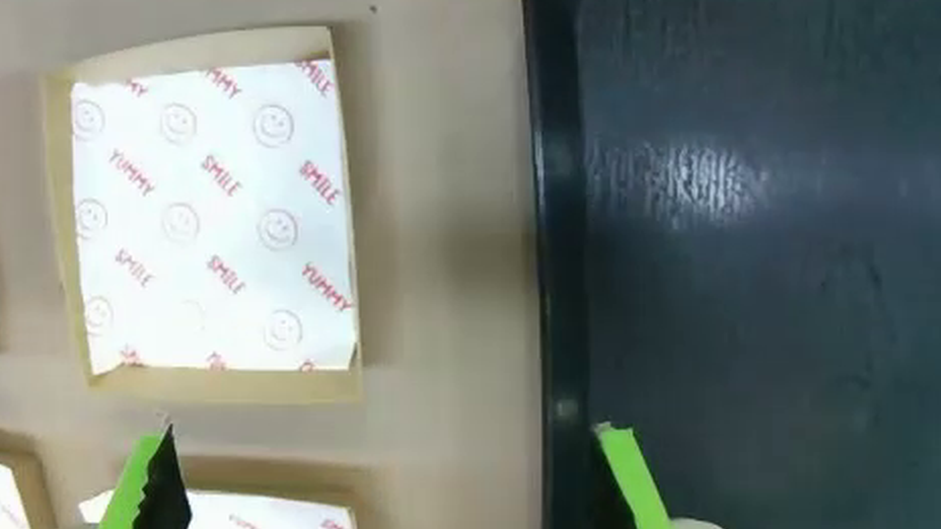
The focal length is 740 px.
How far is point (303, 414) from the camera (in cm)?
32.5
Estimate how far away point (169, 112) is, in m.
0.31
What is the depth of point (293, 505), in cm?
33.3
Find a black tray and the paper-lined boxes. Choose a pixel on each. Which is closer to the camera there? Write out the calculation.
Black tray: pixel (793, 250), depth ~ 25.8 cm
Paper-lined boxes: pixel (213, 211), depth ~ 31.5 cm
Compare the depths: 25.8 < 31.5
Closer to the camera: black tray
